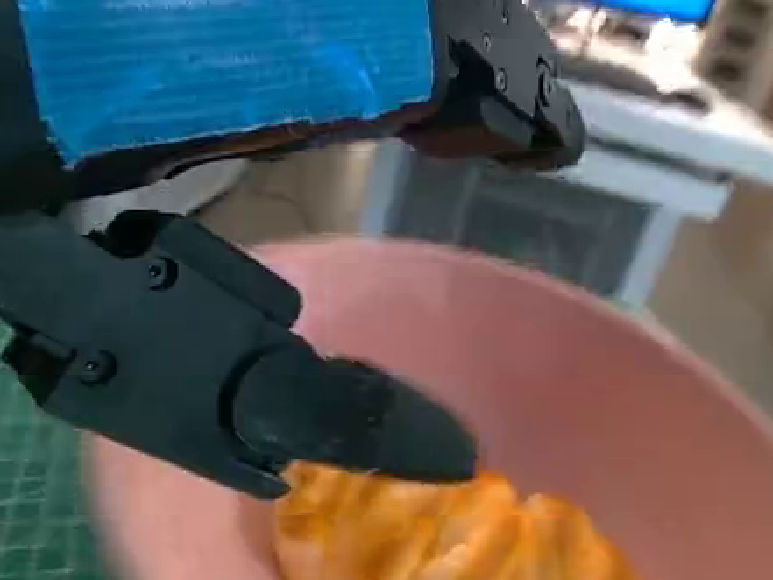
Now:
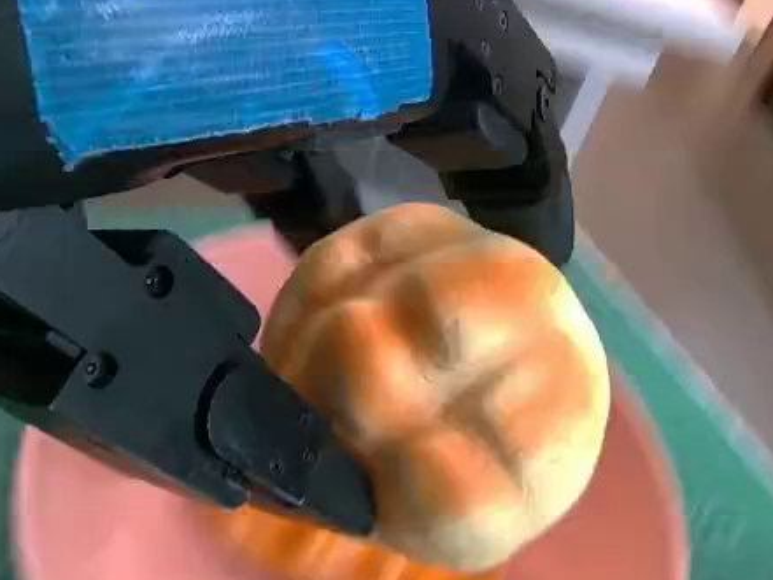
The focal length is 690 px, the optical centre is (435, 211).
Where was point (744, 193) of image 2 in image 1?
out of view
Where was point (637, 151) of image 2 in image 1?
[704, 308]
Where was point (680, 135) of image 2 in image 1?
[750, 294]
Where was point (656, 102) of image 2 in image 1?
[721, 260]
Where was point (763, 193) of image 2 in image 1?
out of view
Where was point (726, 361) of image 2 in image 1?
out of view
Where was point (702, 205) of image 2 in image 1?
out of view
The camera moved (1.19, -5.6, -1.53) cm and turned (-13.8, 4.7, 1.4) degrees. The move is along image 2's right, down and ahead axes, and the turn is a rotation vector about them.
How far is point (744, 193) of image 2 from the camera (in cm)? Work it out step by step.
In image 1: out of view, so can't triangulate
Estimated depth ≈ 258.4 cm
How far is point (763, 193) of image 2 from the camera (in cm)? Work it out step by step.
In image 1: out of view, so can't triangulate
Estimated depth ≈ 263.5 cm
